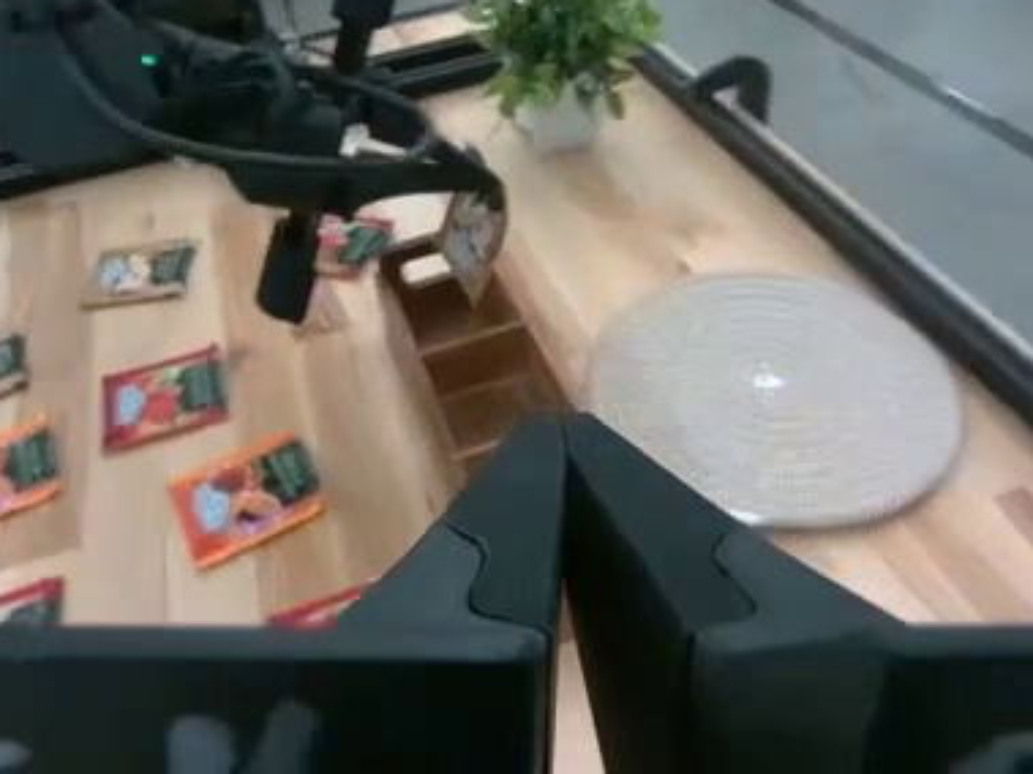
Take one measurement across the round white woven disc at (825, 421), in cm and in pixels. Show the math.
True size ≈ 19.2 cm
Edge pixels: (643, 300), (929, 491)
Apparent size = √((929 − 643)² + (491 − 300)²) = 344 px
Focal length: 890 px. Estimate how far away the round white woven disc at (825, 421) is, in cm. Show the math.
Distance from the camera = focal length × true size ÷ apparent size = 890 × 19.2 ÷ 344 = 49.7 cm
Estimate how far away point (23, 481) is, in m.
0.50
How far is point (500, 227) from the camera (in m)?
0.45
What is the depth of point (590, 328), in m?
0.55
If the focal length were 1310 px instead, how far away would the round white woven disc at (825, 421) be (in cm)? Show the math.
Distance from the camera = focal length × true size ÷ apparent size = 1310 × 19.2 ÷ 344 = 73.1 cm
